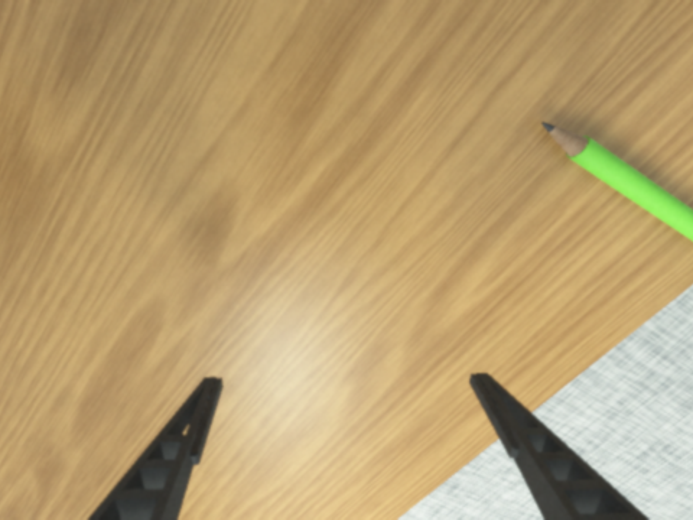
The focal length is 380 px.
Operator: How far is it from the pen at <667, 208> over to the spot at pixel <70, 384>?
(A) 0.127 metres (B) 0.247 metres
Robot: B
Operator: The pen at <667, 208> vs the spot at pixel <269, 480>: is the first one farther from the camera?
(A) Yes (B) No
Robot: B
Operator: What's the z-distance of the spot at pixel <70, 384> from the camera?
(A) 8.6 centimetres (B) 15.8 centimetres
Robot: B
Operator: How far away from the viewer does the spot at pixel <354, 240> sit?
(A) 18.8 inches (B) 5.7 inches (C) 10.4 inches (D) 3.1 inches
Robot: B
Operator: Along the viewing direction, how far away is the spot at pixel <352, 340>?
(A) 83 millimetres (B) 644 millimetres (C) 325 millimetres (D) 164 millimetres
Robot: D
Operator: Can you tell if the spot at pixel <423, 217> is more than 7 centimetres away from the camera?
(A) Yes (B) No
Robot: A
